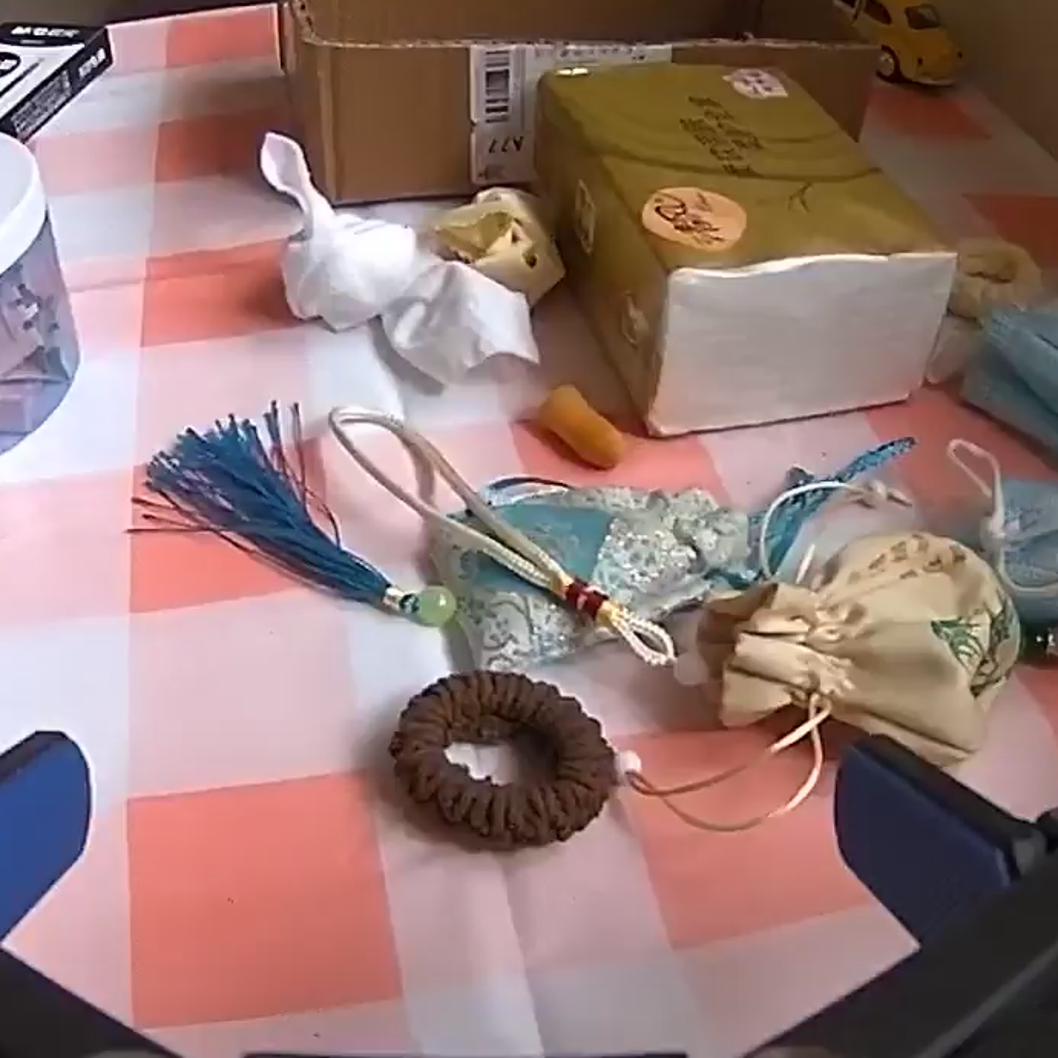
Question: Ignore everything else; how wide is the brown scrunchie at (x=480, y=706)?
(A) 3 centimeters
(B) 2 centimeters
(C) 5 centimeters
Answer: (C)

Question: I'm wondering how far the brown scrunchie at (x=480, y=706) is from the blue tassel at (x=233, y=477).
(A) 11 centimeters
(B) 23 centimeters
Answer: (A)

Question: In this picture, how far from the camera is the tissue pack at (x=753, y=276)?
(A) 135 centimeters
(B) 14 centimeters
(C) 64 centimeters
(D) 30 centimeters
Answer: (D)

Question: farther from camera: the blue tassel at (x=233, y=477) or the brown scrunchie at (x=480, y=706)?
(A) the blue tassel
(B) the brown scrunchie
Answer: (A)

